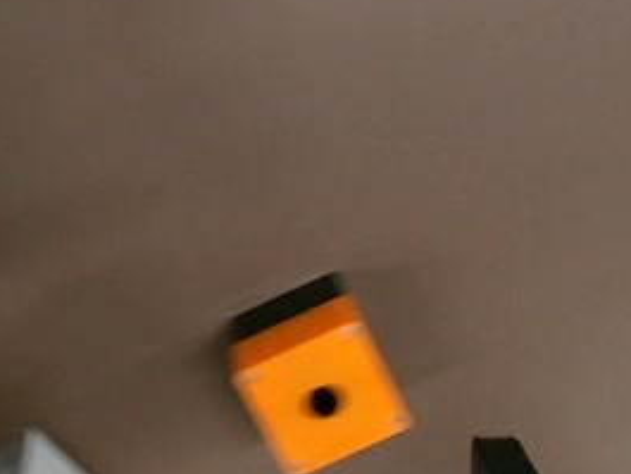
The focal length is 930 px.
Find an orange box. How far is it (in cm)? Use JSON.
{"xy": [313, 379], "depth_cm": 50.6}
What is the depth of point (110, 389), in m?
0.57
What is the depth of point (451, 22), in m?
0.52
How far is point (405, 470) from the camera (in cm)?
60.5
